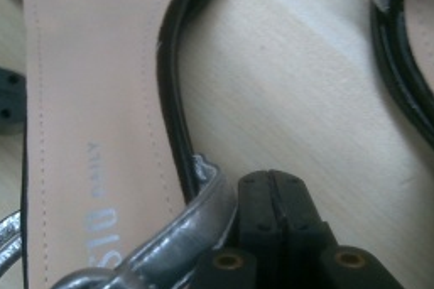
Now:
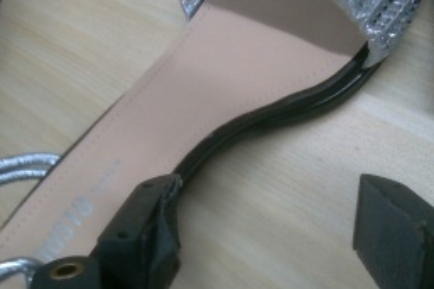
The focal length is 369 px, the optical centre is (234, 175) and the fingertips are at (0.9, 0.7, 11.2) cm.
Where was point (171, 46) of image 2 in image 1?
out of view
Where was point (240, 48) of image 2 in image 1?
out of view
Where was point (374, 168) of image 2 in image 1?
[275, 74]
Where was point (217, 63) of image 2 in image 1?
out of view
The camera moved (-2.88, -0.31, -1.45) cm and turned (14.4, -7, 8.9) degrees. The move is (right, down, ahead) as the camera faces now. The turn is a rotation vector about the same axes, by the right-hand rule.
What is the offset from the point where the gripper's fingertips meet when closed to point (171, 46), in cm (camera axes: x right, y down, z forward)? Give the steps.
In image 1: out of view, so can't triangulate
Depth by eye ≈ 18.3 cm
Right of the camera = (x - centre x) · depth / focal length = (171 - 234) · 18.3 / 369 = -3.1 cm
Down from the camera = (y - centre y) · depth / focal length = (46 - 175) · 18.3 / 369 = -6.4 cm
Offset = (right, down, depth) - fingertips = (-3.1, -6.4, 18.3) - (0.9, 0.7, 11.2) = (-4.0, -7.1, 7.1) cm
Would closing now pinch that exact spot? no
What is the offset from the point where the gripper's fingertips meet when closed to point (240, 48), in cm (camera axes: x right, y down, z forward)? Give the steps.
In image 1: out of view, so can't triangulate
Depth by eye ≈ 17.4 cm
Right of the camera = (x - centre x) · depth / focal length = (240 - 234) · 17.4 / 369 = 0.3 cm
Down from the camera = (y - centre y) · depth / focal length = (48 - 175) · 17.4 / 369 = -6.0 cm
Offset = (right, down, depth) - fingertips = (0.3, -6.0, 17.4) - (0.9, 0.7, 11.2) = (-0.6, -6.7, 6.2) cm
Would closing now pinch that exact spot? no
